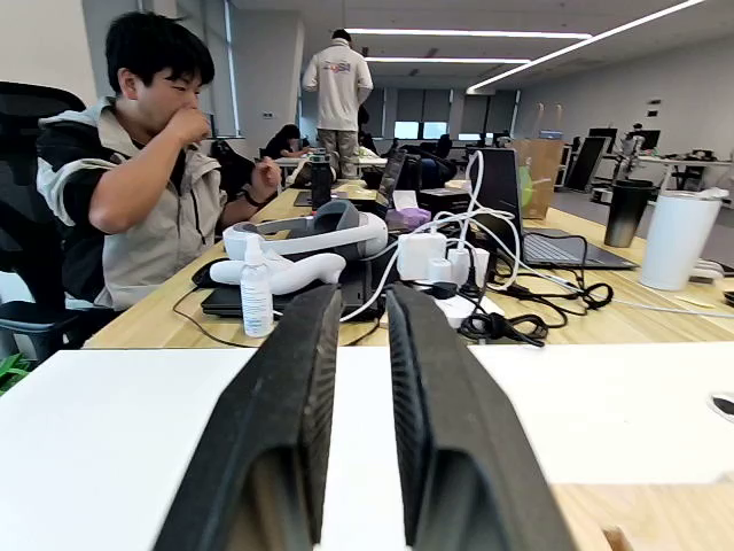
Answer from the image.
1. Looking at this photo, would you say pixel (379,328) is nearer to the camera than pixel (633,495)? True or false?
False
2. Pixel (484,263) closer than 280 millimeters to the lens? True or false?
False
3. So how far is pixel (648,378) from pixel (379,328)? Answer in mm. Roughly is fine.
316 millimeters
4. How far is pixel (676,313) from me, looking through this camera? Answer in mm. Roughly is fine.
552 millimeters
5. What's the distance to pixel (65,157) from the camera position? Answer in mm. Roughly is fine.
707 millimeters
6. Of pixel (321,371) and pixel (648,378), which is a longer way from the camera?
Pixel (648,378)
